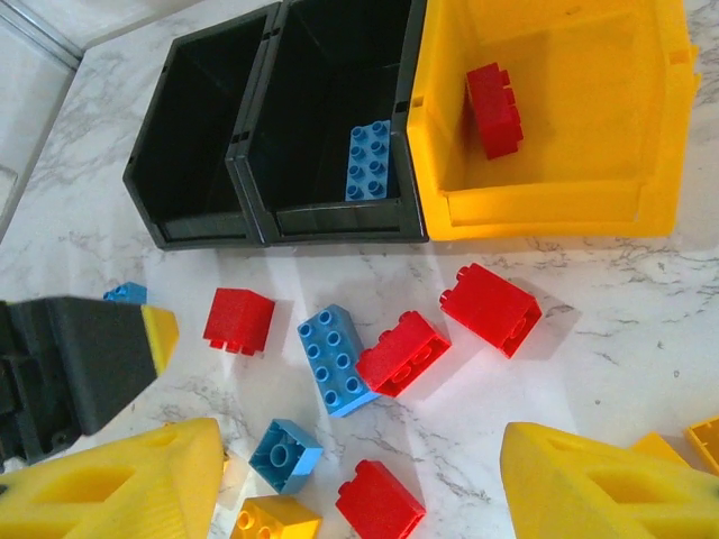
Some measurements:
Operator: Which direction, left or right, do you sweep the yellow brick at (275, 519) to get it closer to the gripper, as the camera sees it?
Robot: right
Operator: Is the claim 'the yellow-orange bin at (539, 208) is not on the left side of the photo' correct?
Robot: yes
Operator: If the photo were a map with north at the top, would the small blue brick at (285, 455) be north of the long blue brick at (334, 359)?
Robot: no
